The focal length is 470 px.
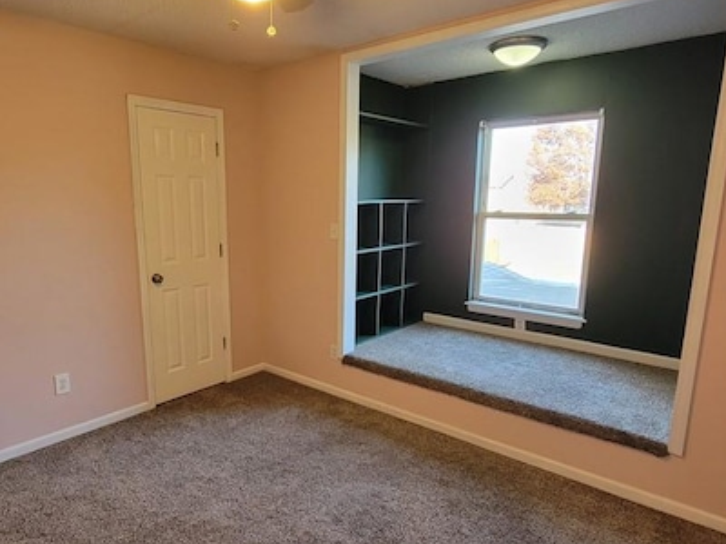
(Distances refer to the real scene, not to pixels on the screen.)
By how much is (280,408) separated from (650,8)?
3.23 meters

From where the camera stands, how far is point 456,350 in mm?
3704

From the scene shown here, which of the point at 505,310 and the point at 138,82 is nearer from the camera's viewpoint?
the point at 138,82

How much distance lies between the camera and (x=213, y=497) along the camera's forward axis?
222 cm

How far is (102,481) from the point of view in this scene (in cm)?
229

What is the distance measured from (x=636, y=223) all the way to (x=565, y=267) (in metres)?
0.59

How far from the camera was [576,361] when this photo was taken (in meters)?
3.62

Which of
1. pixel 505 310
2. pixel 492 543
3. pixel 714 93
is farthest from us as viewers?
pixel 505 310

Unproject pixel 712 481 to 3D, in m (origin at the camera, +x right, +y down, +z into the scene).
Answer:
(1.50, 0.92, 2.21)

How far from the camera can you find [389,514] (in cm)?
219

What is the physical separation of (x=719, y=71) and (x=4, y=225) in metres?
4.42

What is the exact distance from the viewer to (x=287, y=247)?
11.7ft

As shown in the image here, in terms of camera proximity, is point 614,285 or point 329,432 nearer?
point 329,432

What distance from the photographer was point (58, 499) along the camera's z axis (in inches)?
83.7

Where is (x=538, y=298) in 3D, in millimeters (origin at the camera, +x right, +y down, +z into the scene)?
(1445, 225, 4143)

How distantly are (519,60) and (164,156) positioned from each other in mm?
2417

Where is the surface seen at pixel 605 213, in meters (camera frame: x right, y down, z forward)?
(1.80, -0.44, 3.76)

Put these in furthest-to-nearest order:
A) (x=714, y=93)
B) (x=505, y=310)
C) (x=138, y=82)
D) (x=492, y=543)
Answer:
(x=505, y=310), (x=714, y=93), (x=138, y=82), (x=492, y=543)

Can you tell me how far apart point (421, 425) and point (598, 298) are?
5.96 feet

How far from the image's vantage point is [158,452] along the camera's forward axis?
2.57m

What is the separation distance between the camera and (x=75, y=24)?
2437mm

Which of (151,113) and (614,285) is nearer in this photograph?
(151,113)

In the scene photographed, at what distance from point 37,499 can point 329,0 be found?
2778 millimetres
